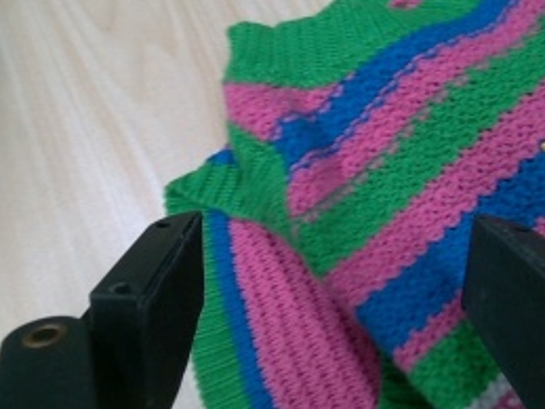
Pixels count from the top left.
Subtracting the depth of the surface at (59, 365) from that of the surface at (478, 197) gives 6.5 centimetres.
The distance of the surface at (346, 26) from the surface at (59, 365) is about 14.6 centimetres.
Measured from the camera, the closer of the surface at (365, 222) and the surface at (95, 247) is the surface at (365, 222).
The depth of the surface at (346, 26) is 16.5 centimetres.
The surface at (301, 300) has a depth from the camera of 15.2 centimetres.
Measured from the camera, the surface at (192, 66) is 19.1 centimetres away.
